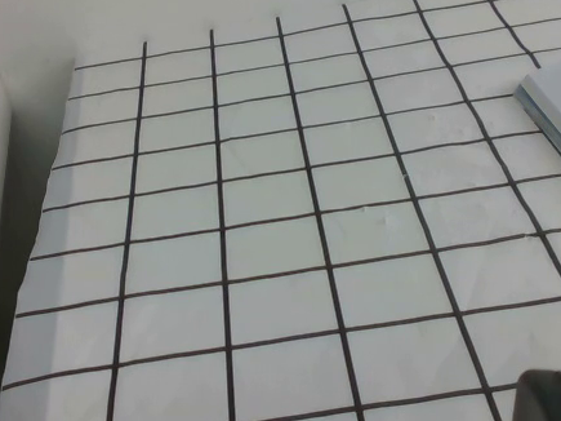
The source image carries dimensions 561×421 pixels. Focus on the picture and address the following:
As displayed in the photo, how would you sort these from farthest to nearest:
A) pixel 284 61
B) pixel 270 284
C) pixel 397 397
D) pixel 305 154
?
pixel 284 61 > pixel 305 154 > pixel 270 284 > pixel 397 397

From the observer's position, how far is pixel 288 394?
0.30 m

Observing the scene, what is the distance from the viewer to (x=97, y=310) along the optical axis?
1.148 feet

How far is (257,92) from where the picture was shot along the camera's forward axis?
48.3 cm

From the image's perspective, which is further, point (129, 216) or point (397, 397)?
point (129, 216)

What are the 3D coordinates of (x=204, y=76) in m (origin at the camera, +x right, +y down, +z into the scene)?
(-0.049, -0.086, 0.505)

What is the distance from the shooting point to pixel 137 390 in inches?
12.28

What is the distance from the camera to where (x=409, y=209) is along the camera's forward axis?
37.9 centimetres

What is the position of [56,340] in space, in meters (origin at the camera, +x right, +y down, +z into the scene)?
(-0.098, 0.057, 0.338)

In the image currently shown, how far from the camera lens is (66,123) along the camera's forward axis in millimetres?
478

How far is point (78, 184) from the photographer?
42.9 centimetres

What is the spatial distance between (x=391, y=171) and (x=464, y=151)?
0.133 ft

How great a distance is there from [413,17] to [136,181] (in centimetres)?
23.1

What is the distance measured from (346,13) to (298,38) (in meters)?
0.04

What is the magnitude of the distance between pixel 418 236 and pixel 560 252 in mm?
61

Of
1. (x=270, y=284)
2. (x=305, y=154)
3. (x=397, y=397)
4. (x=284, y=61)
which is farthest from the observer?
(x=284, y=61)

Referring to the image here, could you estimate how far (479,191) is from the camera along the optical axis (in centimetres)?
38.3

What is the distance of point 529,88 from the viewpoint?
43.2 cm

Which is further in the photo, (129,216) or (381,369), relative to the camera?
(129,216)

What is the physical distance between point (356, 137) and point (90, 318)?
17.7cm

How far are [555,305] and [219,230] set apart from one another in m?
0.16

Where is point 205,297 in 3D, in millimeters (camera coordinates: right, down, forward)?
(-34, 39, 348)

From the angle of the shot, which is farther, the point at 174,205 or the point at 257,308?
the point at 174,205
